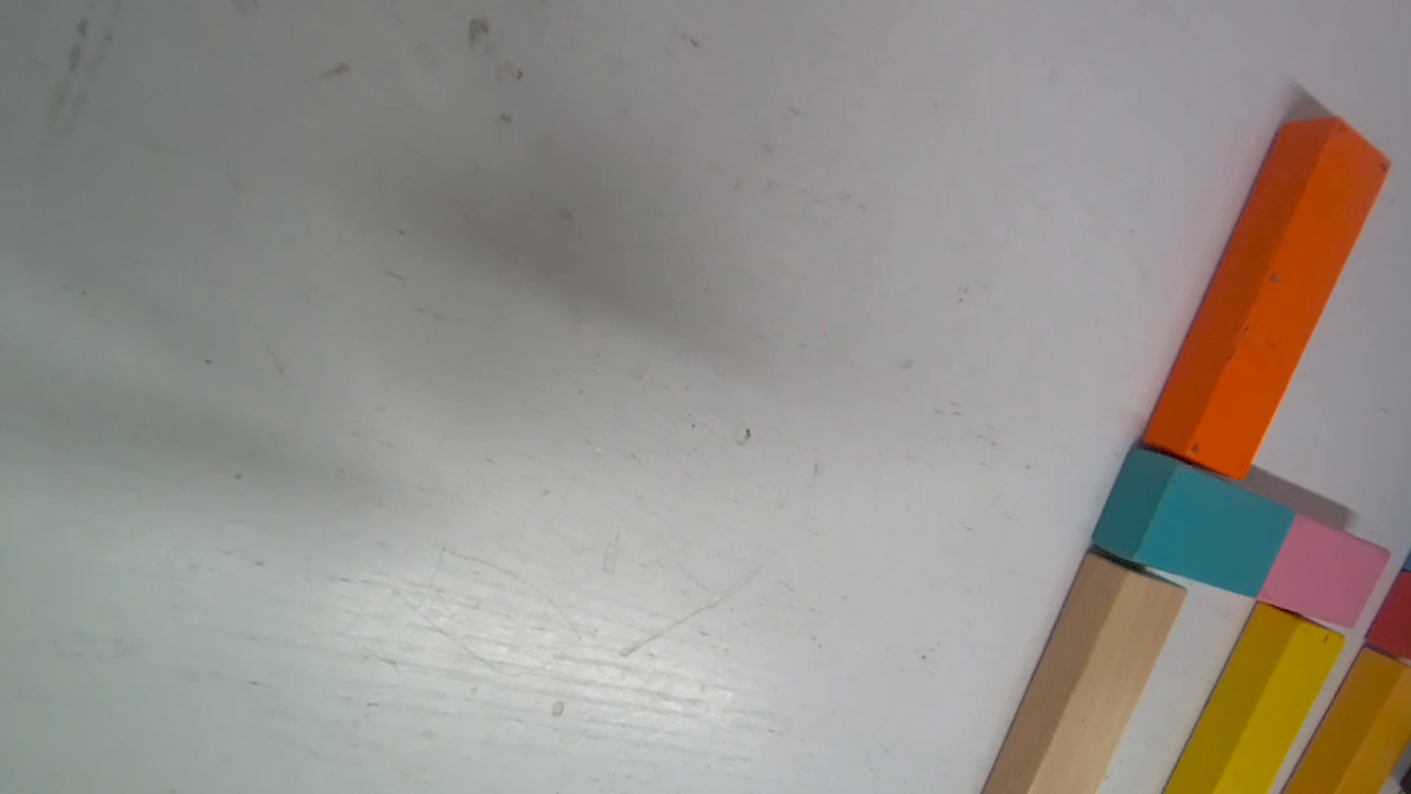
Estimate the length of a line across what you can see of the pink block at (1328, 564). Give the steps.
True size ≈ 2.9 cm
Opposite edges: (1308, 618), (1342, 531)
Apparent size = sqrt((1342 - 1308)^2 + (618 - 531)^2) = 93 px
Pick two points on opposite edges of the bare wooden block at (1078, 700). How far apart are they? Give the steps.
True size ≈ 3.2 cm
Opposite edges: (1031, 679), (1126, 722)
Apparent size = sqrt((1126 - 1031)^2 + (722 - 679)^2) = 104 px
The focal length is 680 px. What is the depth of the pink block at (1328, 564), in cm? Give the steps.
Depth = focal length * true size / apparent size = 680 * 2.9 / 93 = 21.2 cm
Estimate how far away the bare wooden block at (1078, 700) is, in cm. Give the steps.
Depth = focal length * true size / apparent size = 680 * 3.2 / 104 = 20.9 cm
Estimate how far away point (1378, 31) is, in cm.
18.4
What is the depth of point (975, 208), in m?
0.161
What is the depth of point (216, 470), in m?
0.129
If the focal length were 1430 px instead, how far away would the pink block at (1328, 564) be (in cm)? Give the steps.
Depth = focal length * true size / apparent size = 1430 * 2.9 / 93 = 44.6 cm
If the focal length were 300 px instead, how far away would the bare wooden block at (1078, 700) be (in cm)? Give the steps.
Depth = focal length * true size / apparent size = 300 * 3.2 / 104 = 9.2 cm
